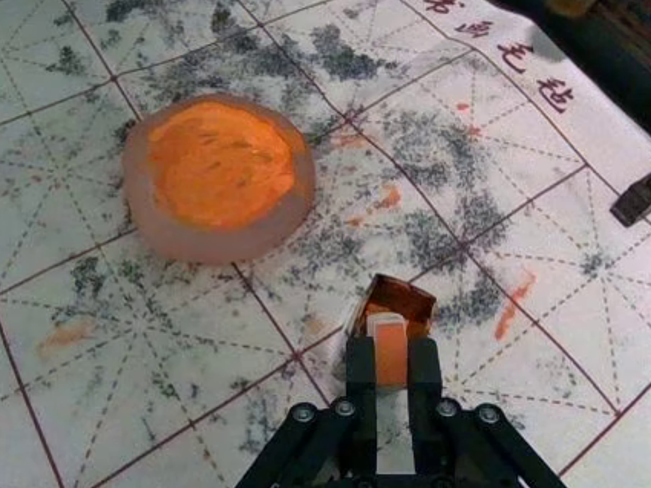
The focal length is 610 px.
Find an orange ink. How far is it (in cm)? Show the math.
Position in the image: (221, 161)
Edge pixels: (149, 157), (294, 175)
Size in pixels = √((294 - 149)² + (175 - 157)²) = 146 px
Real size ≈ 7.3 cm
Depth = focal length · real size / size in pixels = 610 · 7.3 / 146 = 30.5 cm
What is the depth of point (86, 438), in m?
0.23
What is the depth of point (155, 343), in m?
0.26
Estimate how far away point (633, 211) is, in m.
0.31
